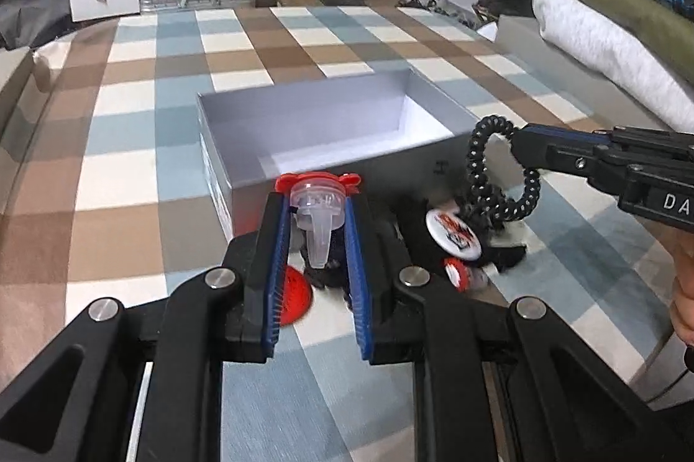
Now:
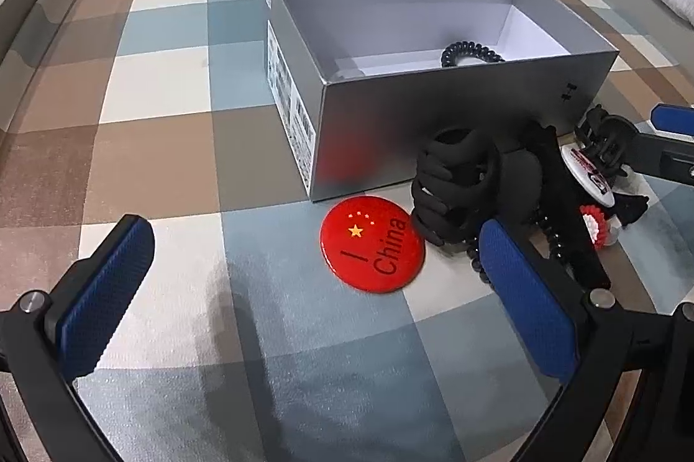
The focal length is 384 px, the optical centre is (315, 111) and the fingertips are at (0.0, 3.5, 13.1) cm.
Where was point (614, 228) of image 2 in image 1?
[489, 274]
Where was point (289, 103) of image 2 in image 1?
[216, 196]
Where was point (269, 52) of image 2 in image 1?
[203, 154]
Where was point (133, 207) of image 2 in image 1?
[103, 270]
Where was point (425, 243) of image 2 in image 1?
[313, 290]
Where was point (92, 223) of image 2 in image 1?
[74, 282]
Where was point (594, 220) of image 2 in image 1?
[455, 270]
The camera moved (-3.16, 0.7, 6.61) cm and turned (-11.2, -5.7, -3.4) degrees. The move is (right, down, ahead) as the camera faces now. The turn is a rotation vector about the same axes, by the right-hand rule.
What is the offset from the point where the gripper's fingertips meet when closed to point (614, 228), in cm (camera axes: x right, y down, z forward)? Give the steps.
Same point in image 1: (489, 274)
Lens distortion: too large to triangulate
Depth ~ 14.8 cm
Right of the camera ~ 15.6 cm
Down from the camera ~ 6.1 cm
From the fingertips = (right, down, depth) - fingertips = (15.6, 6.1, 14.8) - (0.0, 3.5, 13.1) = (15.6, 2.6, 1.7) cm
Is that point where the fingertips would close? no
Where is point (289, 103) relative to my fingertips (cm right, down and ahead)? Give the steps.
Same point in image 1: (216, 196)
Lens distortion: too large to triangulate
Depth ~ 17.2 cm
Right of the camera = (x - centre x) * depth / focal length = (289 - 315) * 17.2 / 384 = -1.2 cm
Down from the camera = (y - centre y) * depth / focal length = (103 - 111) * 17.2 / 384 = -0.4 cm
From the fingertips = (right, down, depth) - fingertips = (-1.2, -0.4, 17.2) - (0.0, 3.5, 13.1) = (-1.2, -3.9, 4.1) cm
Is that point where the fingertips would close? no
